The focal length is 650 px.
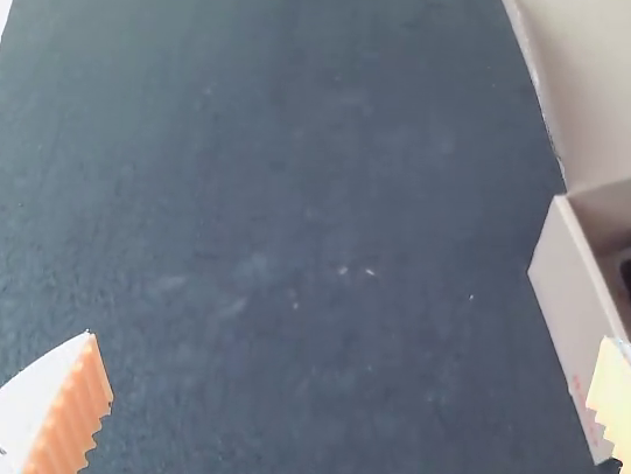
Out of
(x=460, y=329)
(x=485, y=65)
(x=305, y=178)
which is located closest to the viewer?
(x=460, y=329)

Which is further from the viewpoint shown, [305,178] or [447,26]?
[447,26]

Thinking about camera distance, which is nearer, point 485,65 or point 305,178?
point 305,178

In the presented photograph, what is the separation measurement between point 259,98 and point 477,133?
162 millimetres

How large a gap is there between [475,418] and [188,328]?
17.8cm

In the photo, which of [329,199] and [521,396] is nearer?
[521,396]

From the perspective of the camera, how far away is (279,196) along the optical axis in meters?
0.425

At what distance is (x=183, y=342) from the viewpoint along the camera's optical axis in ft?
1.245

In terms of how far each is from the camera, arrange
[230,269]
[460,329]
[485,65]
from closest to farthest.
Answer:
1. [460,329]
2. [230,269]
3. [485,65]

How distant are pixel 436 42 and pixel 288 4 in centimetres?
13.6

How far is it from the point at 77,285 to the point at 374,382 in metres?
0.208

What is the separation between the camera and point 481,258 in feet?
1.268

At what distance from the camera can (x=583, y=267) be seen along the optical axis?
0.286 m

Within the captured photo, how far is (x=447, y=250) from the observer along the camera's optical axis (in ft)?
1.284

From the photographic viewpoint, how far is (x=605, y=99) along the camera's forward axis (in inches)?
11.74

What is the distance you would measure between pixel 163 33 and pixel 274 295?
27.9 cm

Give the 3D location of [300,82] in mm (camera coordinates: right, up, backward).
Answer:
(-12, 117, -476)

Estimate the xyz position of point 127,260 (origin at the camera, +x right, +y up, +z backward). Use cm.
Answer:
(-12.6, -1.6, -41.3)

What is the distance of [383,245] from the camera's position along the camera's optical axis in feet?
1.306

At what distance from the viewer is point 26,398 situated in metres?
0.108

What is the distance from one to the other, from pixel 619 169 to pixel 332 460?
0.712 feet

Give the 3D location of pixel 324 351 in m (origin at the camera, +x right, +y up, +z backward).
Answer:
(0.005, -0.066, -0.367)

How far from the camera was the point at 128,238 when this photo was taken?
1.383 feet
